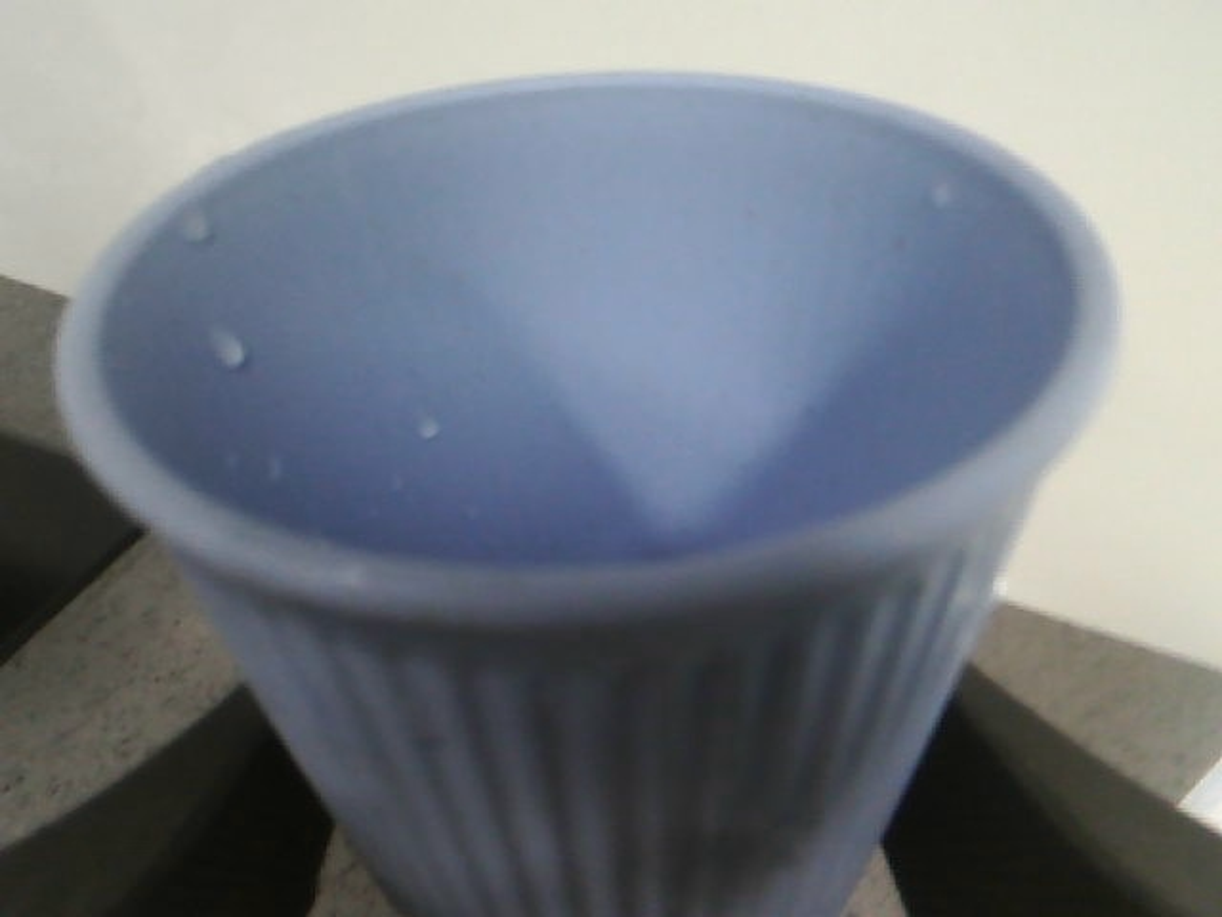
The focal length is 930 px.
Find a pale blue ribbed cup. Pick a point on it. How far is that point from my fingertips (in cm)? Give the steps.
Where the fingertips would meet: at (623, 692), depth: about 11.7 cm
Pale blue ribbed cup: at (587, 434), depth: about 13.1 cm
Ahead = object depth - fingertip depth = 13.1 - 11.7 = 1.4 cm
Right of the fingertips: about -0.5 cm
Down from the fingertips: about -3.2 cm
Straight-line distance = sqrt(ahead^2 + right^2 + down^2) = sqrt(1.4^2 + (-0.5)^2 + (-3.2)^2) = 3.5 cm
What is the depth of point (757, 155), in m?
0.108
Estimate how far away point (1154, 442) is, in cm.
38.0
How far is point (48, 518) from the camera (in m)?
0.355
